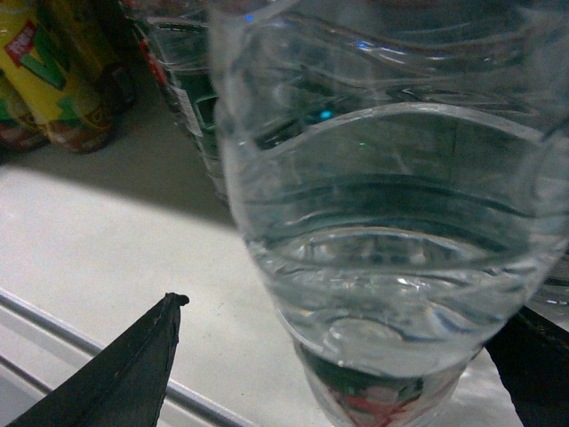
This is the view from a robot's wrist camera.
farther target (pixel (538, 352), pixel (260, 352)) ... pixel (260, 352)
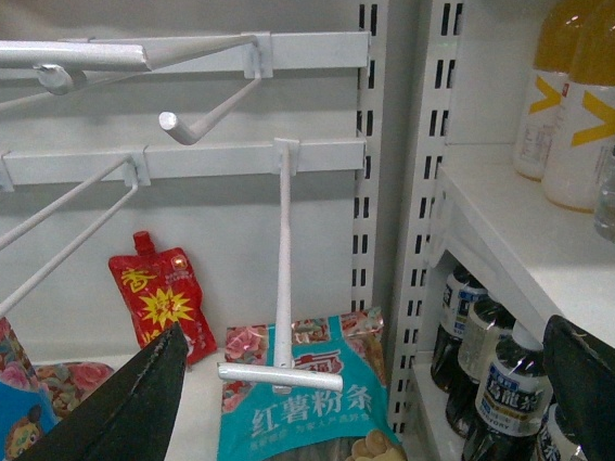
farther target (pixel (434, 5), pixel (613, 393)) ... pixel (434, 5)
